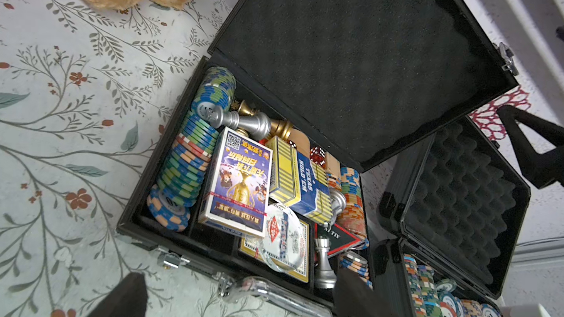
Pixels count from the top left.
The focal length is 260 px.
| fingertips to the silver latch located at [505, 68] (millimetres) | 278 to the right, then 25 up, then 216 forward |
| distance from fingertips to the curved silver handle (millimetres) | 110 |
